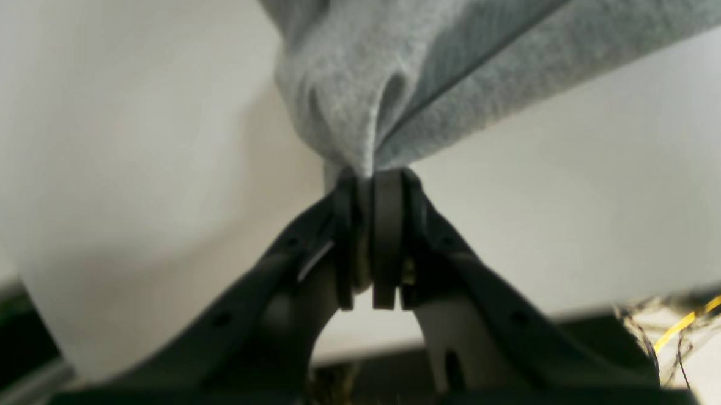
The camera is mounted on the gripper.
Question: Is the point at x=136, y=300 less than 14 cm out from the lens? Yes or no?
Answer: no

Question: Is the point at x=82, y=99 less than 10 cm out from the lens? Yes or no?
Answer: no

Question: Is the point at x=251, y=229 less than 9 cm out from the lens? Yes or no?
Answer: no

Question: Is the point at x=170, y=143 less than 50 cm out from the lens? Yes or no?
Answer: yes

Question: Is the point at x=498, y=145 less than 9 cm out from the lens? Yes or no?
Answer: no

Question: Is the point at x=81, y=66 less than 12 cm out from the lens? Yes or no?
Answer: no

